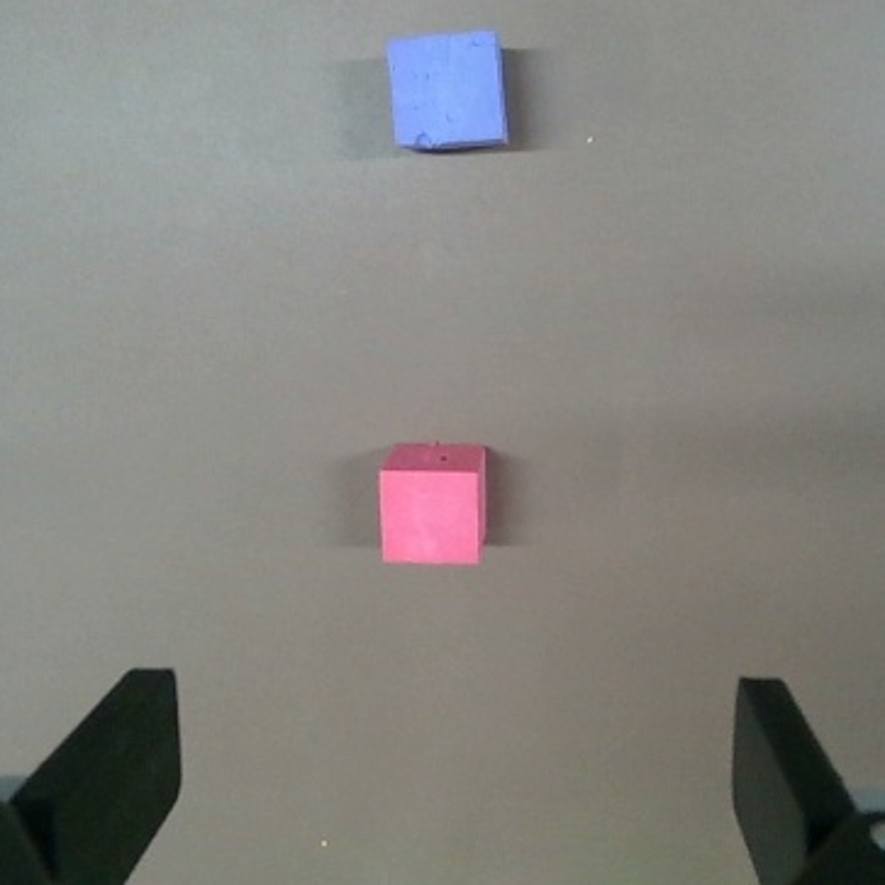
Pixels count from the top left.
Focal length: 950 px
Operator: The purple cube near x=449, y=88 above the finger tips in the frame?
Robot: Yes.
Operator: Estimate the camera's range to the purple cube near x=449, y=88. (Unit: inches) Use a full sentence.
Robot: The camera sees the purple cube near x=449, y=88 at a depth of 20.7 inches.
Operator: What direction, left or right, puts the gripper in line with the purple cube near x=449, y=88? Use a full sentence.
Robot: With the gripper as reference, the purple cube near x=449, y=88 sits to the left.
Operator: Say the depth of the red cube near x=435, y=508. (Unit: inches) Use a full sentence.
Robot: The picture puts the red cube near x=435, y=508 at a depth of 22.6 inches.
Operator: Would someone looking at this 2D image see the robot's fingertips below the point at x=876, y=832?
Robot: No.
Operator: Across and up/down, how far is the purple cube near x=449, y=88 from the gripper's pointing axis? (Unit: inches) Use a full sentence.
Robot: In the tool frame, pointing the fingers straight at the purple cube near x=449, y=88 calls for a shift of 1.1 inches left and 7.4 inches up.
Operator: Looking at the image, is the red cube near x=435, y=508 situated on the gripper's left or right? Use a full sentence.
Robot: To reach the red cube near x=435, y=508, the hand has to go left.
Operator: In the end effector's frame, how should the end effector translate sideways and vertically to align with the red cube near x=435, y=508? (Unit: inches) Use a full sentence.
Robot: To center the red cube near x=435, y=508 on the tool axis, the gripper moves 1.6 inches left and 2.2 inches down.
